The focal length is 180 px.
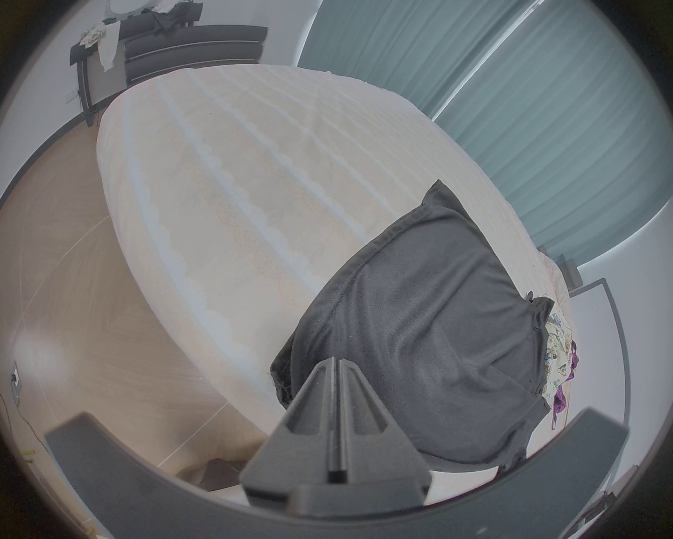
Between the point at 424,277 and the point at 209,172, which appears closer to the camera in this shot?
the point at 209,172

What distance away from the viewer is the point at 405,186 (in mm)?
274

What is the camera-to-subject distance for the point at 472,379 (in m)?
0.161

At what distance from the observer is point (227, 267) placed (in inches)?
4.86

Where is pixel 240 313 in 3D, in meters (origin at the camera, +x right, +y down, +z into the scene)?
(-0.066, 0.030, 0.116)

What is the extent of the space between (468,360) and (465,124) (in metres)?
1.638

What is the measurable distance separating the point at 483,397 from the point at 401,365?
0.144m

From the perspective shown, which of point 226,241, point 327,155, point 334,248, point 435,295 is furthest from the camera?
point 327,155

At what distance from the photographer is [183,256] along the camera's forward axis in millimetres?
113

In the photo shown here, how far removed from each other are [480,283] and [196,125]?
0.481 m

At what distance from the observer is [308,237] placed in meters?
0.161

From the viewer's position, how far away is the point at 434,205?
0.264 meters

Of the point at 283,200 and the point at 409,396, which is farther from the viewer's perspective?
the point at 283,200

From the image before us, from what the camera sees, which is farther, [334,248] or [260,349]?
[334,248]

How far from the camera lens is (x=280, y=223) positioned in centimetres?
15.6

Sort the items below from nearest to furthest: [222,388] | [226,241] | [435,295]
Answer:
[222,388], [226,241], [435,295]

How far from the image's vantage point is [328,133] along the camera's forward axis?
257 mm

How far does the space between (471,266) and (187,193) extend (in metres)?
0.383

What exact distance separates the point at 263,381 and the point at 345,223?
157mm

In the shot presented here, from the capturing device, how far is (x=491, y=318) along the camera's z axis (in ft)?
0.764

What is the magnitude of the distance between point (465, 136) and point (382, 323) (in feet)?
5.435

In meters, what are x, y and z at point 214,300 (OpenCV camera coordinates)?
(-0.085, 0.022, 0.112)

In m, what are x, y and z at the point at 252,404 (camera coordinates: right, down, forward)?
(-0.056, 0.091, 0.098)
